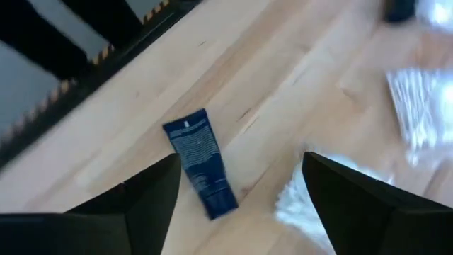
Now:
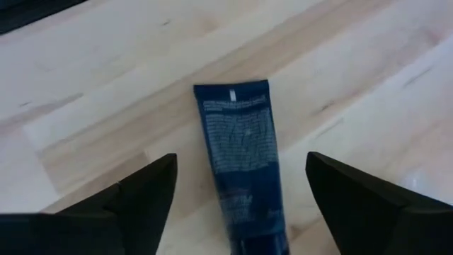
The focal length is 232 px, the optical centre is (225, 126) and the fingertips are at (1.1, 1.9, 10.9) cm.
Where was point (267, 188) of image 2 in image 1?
[214, 169]
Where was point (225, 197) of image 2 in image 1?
[193, 179]
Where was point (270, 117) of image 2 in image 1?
[209, 129]
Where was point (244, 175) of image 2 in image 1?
[200, 165]
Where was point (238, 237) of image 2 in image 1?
[203, 197]
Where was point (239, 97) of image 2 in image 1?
[190, 123]
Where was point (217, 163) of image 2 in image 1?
[184, 163]
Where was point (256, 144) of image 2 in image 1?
[204, 147]
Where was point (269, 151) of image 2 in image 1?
[212, 148]
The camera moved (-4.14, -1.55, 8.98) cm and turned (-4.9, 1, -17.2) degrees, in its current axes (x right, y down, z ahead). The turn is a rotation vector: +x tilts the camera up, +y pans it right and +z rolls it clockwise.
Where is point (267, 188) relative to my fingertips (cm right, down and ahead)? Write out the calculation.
Same point in image 1: (214, 169)
Lens distortion: small
With the camera's turn undone = (214, 169) rotated by (4.9, -1, 17.2) degrees = (201, 143)
Shift in x = 201 - 267 = -66 px
Pixels from centre = 201 - 225 = -24 px
Depth = (focal length * move right - pixels from centre * move ahead) / shift = (232 * (-4.14) - (-24) * 8.98) / (-66) = (-960.48 - (-215.52)) / (-66) = -744.96 / (-66) = 11.3 cm
Right of the camera = (x - centre x) * depth / focal length = (267 - 225) * 11.3 / 232 = 2.0 cm
Down from the camera = (y - centre y) * depth / focal length = (188 - 126) * 11.3 / 232 = 3.0 cm
Offset = (right, down, depth) - fingertips = (2.0, 3.0, 11.3) - (1.1, 1.9, 10.9) = (0.9, 1.1, 0.4) cm
Would the fingertips close on that exact spot? maybe
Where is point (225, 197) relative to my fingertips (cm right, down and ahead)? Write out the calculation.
Same point in image 1: (193, 179)
Lens distortion: small
With the camera's turn undone = (193, 179) rotated by (4.9, -1, 17.2) degrees = (178, 147)
Shift in y = 147 - 197 = -50 px
Pixels from centre = 147 - 126 = 21 px
Depth = (focal length * move down - pixels from centre * move ahead) / shift = (232 * (-1.55) - 21 * 8.98) / (-50) = (-359.6 - 188.58) / (-50) = -548.18 / (-50) = 11.0 cm
Right of the camera = (x - centre x) * depth / focal length = (225 - 225) * 11.0 / 232 = 0.0 cm
Down from the camera = (y - centre y) * depth / focal length = (197 - 126) * 11.0 / 232 = 3.4 cm
Offset = (right, down, depth) - fingertips = (0.0, 3.4, 11.0) - (1.1, 1.9, 10.9) = (-1.1, 1.5, 0.1) cm
Would the fingertips close on that exact spot? maybe
